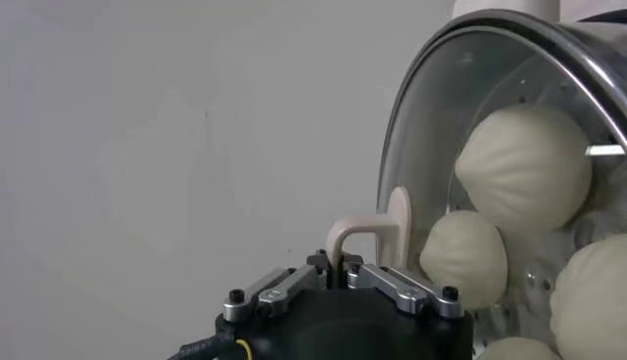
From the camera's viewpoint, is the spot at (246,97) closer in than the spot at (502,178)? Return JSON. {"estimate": false}
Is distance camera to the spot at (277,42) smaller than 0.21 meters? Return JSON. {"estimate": false}
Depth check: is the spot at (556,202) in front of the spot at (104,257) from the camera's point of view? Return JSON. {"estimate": true}
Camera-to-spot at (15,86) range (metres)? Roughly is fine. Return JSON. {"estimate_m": 0.51}
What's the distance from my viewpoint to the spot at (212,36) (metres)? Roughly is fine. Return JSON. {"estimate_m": 0.51}
